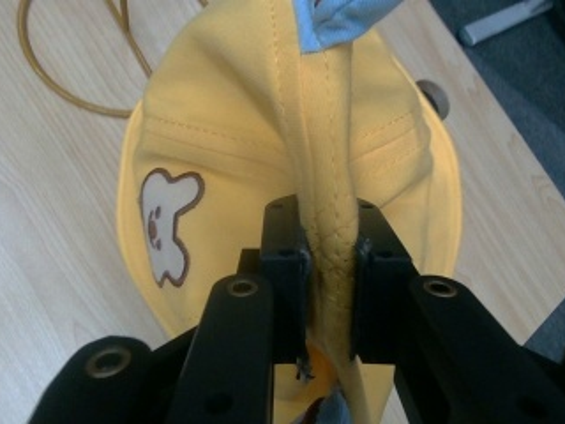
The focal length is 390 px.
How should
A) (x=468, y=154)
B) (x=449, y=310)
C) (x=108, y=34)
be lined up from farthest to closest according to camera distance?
(x=468, y=154) > (x=108, y=34) > (x=449, y=310)

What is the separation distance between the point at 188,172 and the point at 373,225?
0.074 m

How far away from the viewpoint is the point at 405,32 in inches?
16.56

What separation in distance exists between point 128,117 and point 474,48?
137.6 centimetres

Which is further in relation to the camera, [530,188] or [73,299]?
[530,188]

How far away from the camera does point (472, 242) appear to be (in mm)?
383

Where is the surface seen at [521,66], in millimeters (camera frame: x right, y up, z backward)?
(861, 525, -1376)

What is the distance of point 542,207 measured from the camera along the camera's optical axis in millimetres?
422

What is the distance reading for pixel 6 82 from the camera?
0.948ft

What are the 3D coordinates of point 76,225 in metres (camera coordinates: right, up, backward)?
(-0.152, -0.010, -0.281)

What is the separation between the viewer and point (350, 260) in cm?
8.6

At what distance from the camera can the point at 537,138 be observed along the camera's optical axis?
132.0cm

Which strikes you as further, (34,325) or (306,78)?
(34,325)

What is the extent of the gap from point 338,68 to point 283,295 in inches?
1.97

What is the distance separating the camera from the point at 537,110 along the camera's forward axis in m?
1.349

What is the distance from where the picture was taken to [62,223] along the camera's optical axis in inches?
10.96

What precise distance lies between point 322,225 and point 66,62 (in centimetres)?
31.1

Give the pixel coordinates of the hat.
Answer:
(260, 159)
